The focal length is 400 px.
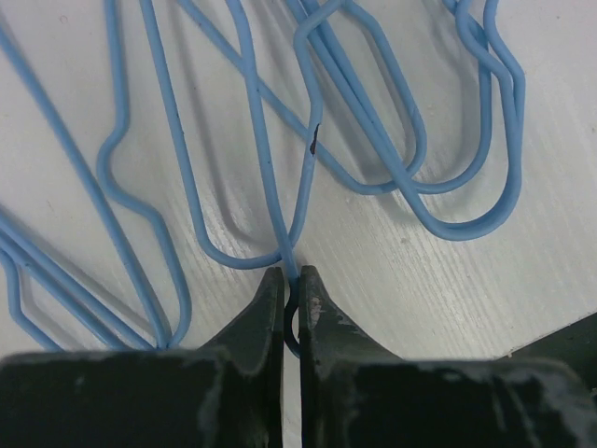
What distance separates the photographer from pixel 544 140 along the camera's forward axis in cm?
14.6

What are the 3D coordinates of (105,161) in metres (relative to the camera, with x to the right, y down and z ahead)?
(-0.070, -0.023, 0.146)

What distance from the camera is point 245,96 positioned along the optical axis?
14.4 centimetres

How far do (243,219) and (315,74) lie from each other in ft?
0.19

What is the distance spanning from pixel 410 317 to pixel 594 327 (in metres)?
0.07

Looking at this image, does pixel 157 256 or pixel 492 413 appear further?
pixel 157 256

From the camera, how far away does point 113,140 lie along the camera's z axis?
0.478ft

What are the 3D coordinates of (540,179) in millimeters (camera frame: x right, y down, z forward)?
(89, -16, 148)

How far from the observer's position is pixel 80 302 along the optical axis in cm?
15.1

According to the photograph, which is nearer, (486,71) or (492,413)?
(492,413)

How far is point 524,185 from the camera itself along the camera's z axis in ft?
0.48

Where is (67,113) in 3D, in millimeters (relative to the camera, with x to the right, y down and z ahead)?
(-83, -40, 145)

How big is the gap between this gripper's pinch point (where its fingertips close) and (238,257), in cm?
2.2

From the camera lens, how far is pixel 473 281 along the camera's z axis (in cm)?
15.1

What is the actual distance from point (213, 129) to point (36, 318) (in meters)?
0.10

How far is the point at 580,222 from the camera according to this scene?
0.490ft

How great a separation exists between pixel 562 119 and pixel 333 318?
11.8 cm

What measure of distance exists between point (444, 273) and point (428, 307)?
0.01 metres

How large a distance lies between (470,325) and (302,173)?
0.09 m

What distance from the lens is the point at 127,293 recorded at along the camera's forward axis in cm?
15.1

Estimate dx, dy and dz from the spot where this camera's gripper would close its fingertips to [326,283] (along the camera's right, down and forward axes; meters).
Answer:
(0.012, 0.003, 0.002)

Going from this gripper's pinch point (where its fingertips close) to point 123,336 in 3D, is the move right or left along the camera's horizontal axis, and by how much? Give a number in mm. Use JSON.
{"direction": "left", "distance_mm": 65}

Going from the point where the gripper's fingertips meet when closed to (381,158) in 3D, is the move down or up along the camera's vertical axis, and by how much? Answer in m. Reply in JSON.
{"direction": "up", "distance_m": 0.043}

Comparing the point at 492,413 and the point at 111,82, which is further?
the point at 111,82

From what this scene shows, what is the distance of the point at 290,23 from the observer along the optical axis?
0.466 ft
